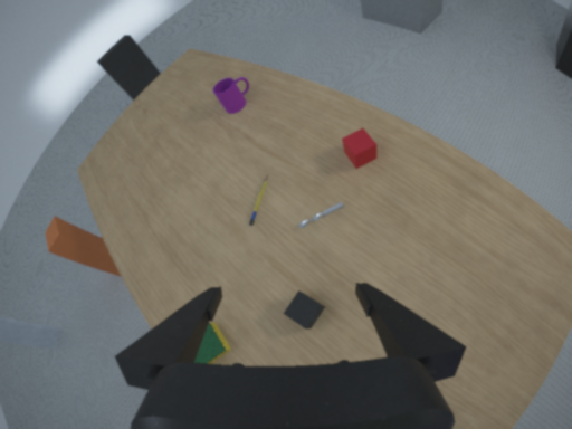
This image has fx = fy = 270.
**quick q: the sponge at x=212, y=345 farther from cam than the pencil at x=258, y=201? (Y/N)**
N

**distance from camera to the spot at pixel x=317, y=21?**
approximately 196.4 cm

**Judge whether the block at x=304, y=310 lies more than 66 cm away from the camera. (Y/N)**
N

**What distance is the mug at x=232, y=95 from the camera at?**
approximately 69.7 cm

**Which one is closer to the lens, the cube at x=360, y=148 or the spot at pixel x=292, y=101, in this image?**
the cube at x=360, y=148

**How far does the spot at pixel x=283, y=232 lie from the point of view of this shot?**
approximately 56.3 cm

